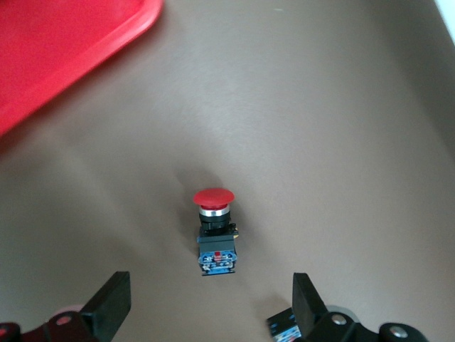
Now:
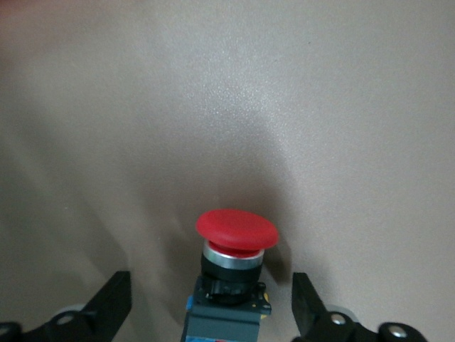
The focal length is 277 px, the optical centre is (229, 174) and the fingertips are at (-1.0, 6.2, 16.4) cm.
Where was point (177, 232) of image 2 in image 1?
[183, 206]
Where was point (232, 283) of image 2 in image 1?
[216, 223]
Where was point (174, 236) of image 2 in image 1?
[182, 209]
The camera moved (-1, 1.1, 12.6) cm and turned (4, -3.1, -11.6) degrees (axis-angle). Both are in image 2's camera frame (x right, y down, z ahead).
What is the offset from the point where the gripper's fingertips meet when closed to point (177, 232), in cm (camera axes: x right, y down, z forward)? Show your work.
Same point in image 1: (183, 206)
Lens distortion: small
With the camera's turn undone = (183, 206) rotated by (-4, 3.1, 11.6) degrees = (190, 217)
Shift in y = 217 - 232 = -15 px
Pixels from centre = 217 - 174 = 43 px
Depth = (focal length * move down - pixels from centre * move ahead) / shift = (277 * 1.1 - 43 * 12.6) / (-15) = (304.7 - 541.8) / (-15) = -237.1 / (-15) = 15.8 cm
Right of the camera = (x - centre x) * depth / focal length = (177 - 229) * 15.8 / 277 = -3.0 cm
Down from the camera = (y - centre y) * depth / focal length = (232 - 174) * 15.8 / 277 = 3.3 cm
Offset = (right, down, depth) - fingertips = (-3.0, 3.3, 15.8) - (-1.0, 6.2, 16.4) = (-2.0, -2.9, -0.6) cm
Between the fingers? no
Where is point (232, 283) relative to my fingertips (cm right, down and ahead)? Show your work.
Same point in image 1: (216, 223)
Lens distortion: small
With the camera's turn undone = (216, 223) rotated by (-4, 3.1, 11.6) degrees = (219, 241)
Shift in y = 241 - 283 = -42 px
Pixels from centre = 241 - 174 = 67 px
Depth = (focal length * move down - pixels from centre * move ahead) / shift = (277 * 1.1 - 67 * 12.6) / (-42) = (304.7 - 844.2) / (-42) = -539.5 / (-42) = 12.8 cm
Right of the camera = (x - centre x) * depth / focal length = (232 - 229) * 12.8 / 277 = 0.1 cm
Down from the camera = (y - centre y) * depth / focal length = (283 - 174) * 12.8 / 277 = 5.0 cm
Offset = (right, down, depth) - fingertips = (0.1, 5.0, 12.8) - (-1.0, 6.2, 16.4) = (1.1, -1.2, -3.6) cm
Between the fingers? maybe
